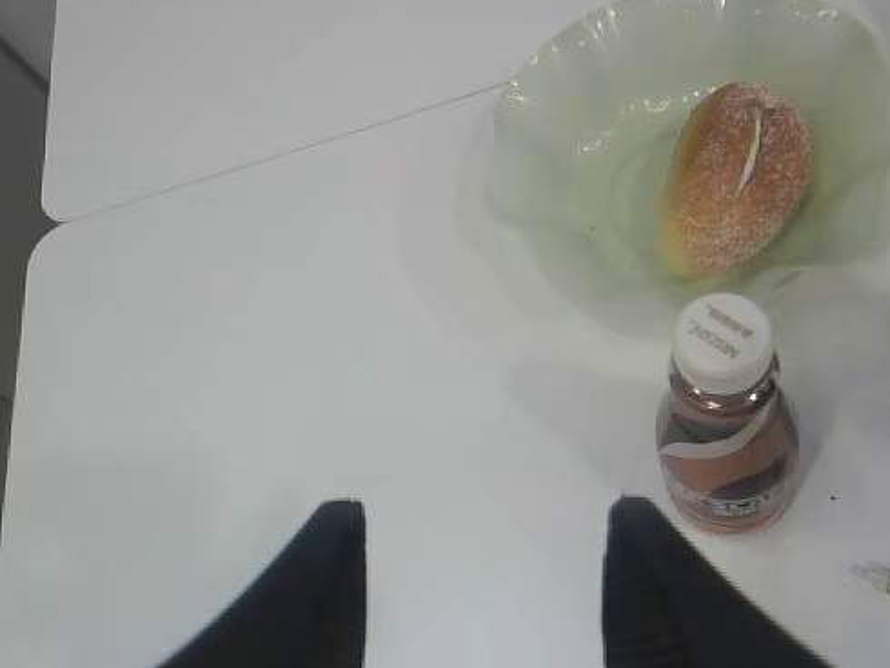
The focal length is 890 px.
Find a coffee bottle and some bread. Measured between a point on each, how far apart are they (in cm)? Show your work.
Coffee bottle: pixel (723, 416), depth ~ 31.3 cm
Bread: pixel (734, 176), depth ~ 44.0 cm
Offset across the image ~ 11.3 cm
Depth offset = 44.0 - 31.3 = 12.7 cm
Distance = sqrt(offset across the image**2 + depth offset**2) = sqrt(11.3**2 + 12.7**2) = 17.0 cm
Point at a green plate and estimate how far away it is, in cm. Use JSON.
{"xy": [554, 158], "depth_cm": 52.3}
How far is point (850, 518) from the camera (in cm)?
41.4
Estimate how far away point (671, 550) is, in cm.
10.1
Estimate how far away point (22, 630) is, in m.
0.505
